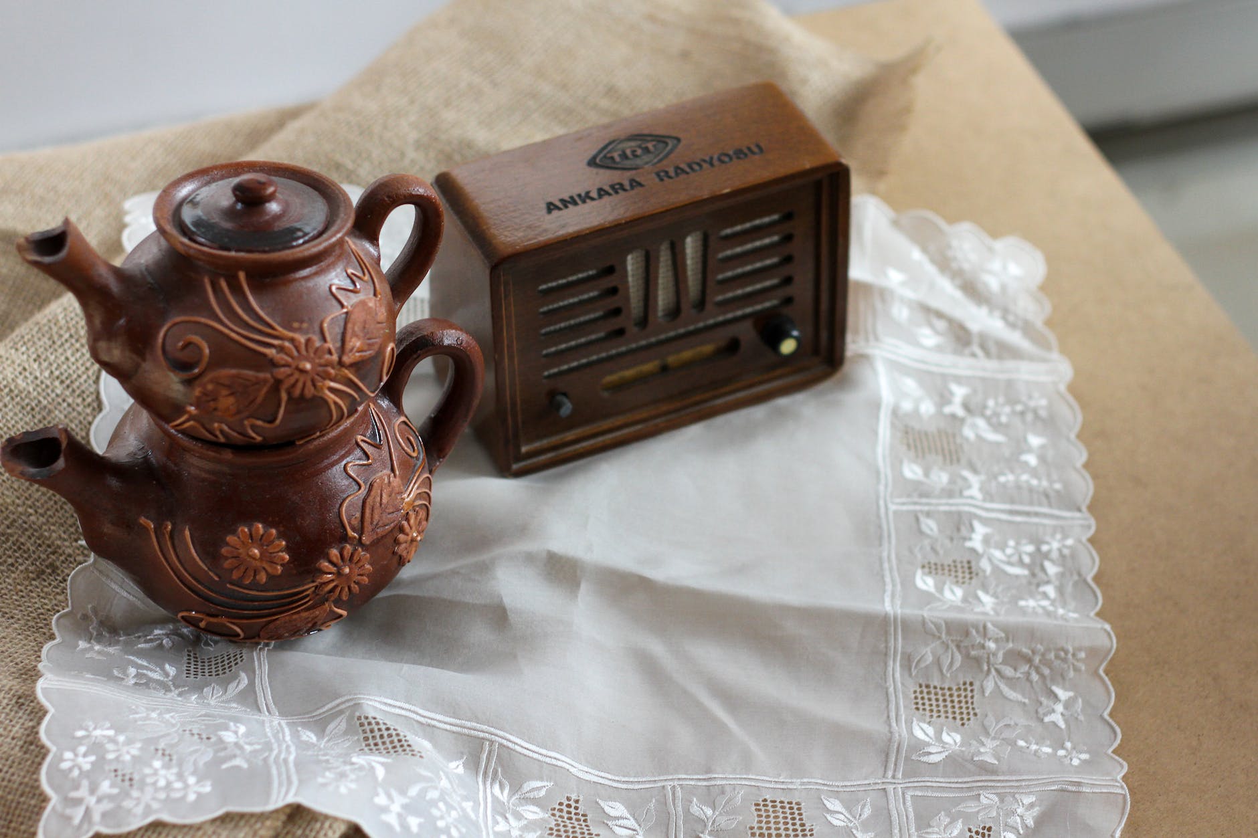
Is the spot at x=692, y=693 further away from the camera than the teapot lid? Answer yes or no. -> yes
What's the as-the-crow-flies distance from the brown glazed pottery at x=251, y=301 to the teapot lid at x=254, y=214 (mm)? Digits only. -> 28
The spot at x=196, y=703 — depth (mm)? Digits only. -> 683
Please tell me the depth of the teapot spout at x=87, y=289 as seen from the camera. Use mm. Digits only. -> 599
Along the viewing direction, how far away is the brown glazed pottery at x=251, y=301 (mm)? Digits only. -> 606
